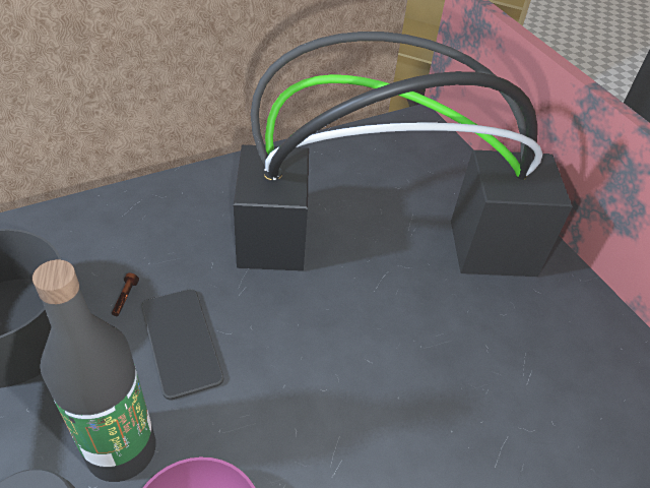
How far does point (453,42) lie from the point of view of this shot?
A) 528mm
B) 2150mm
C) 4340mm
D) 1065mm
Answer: D) 1065mm
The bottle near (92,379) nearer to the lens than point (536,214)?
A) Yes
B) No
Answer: A) Yes
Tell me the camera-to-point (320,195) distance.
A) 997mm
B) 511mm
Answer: A) 997mm
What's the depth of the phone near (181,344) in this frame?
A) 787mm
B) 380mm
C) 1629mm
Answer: A) 787mm
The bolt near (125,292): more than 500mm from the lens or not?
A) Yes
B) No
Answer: A) Yes
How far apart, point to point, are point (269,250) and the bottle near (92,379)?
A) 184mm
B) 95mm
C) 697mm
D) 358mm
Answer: D) 358mm
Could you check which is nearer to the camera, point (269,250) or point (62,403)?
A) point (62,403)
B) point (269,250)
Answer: A) point (62,403)
